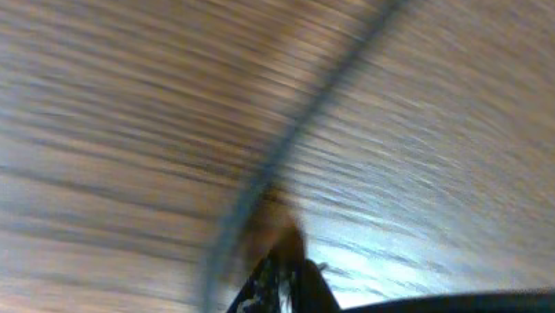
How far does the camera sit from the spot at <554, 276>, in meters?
0.111 m.
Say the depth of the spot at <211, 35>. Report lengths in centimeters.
8.0 cm.
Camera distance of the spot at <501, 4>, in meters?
0.084 m.
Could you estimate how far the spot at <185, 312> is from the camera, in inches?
4.0 in.
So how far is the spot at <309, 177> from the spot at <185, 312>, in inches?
1.6 in.
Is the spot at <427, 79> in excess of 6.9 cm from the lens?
Yes.
